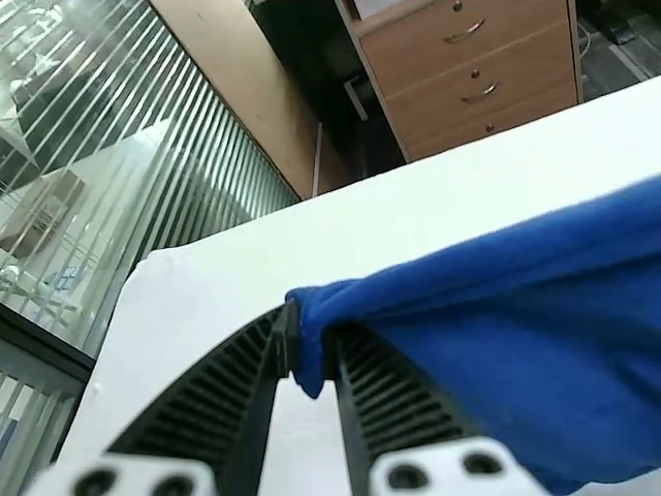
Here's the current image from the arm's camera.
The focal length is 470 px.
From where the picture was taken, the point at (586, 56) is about 1681mm away.
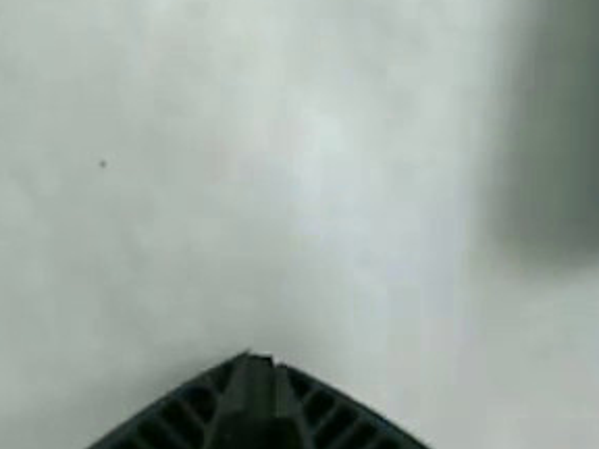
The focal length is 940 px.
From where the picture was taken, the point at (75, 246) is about 123mm away.
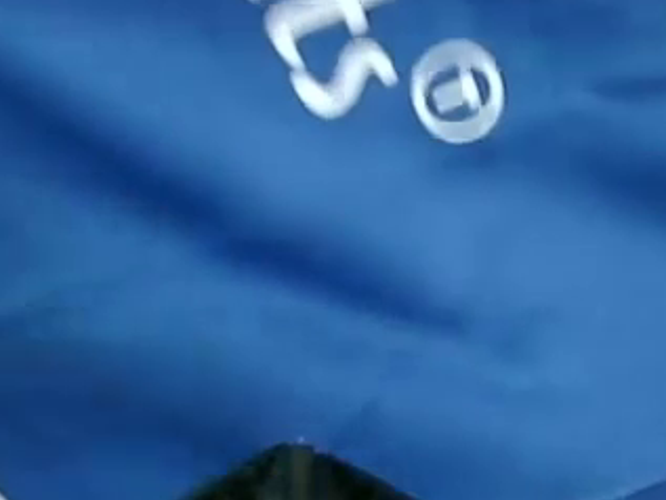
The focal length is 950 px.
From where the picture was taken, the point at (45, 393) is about 153mm away.
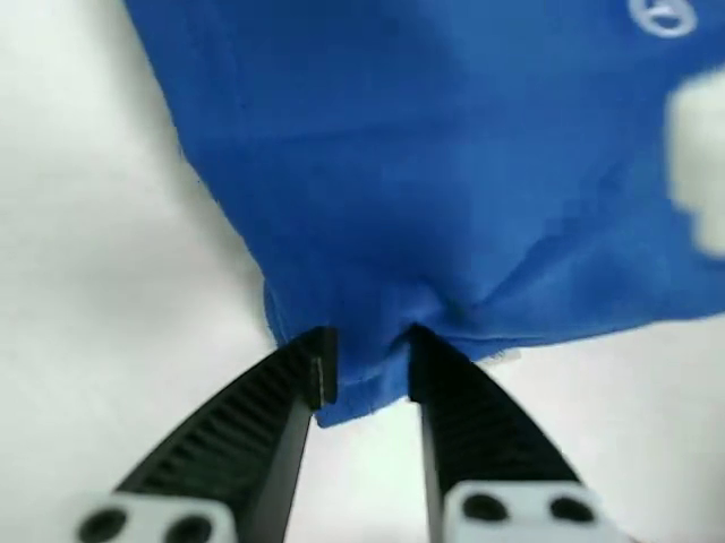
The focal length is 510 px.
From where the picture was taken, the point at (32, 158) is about 127mm away.
